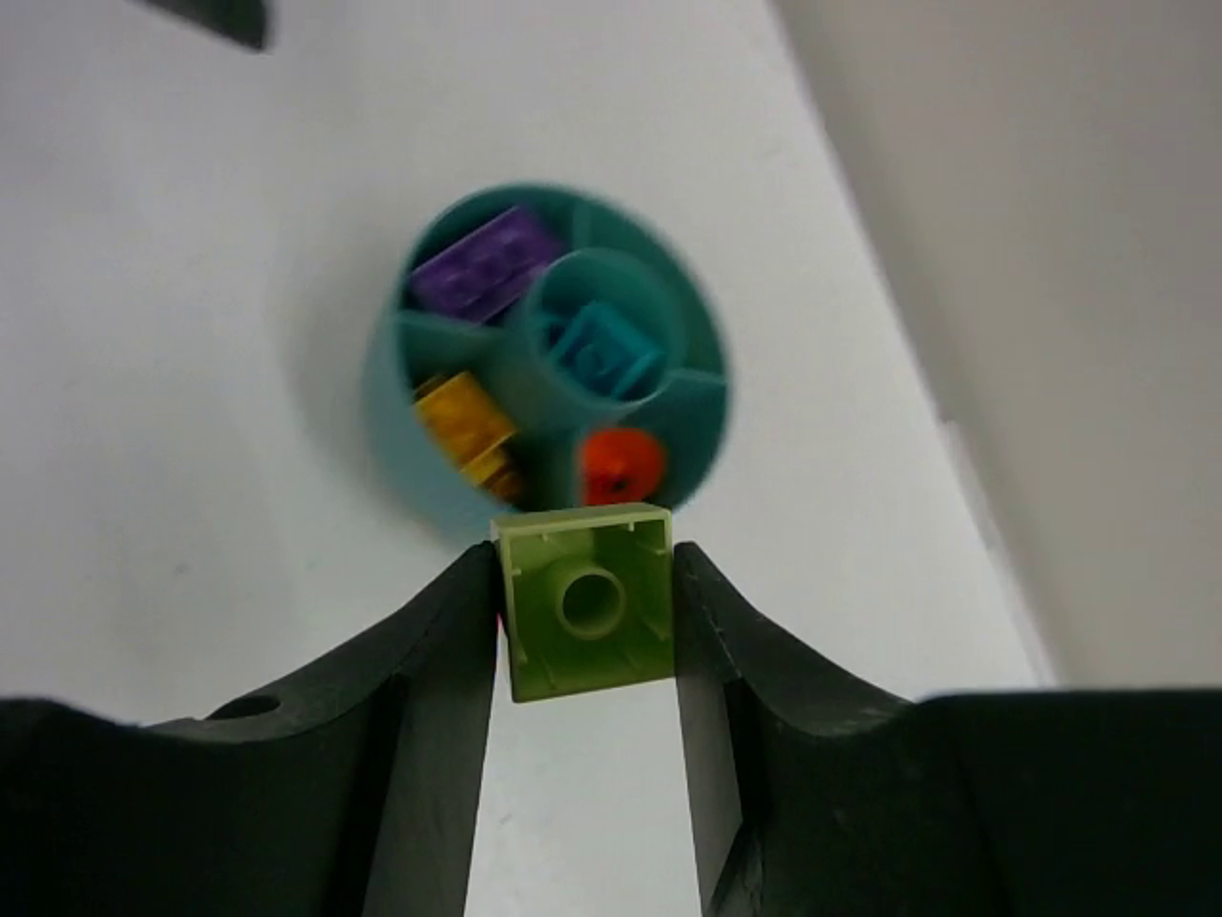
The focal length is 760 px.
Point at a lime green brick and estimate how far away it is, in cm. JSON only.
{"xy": [587, 572], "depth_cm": 13.5}
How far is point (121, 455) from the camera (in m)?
0.30
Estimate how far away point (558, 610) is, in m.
0.13
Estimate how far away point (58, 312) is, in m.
0.30
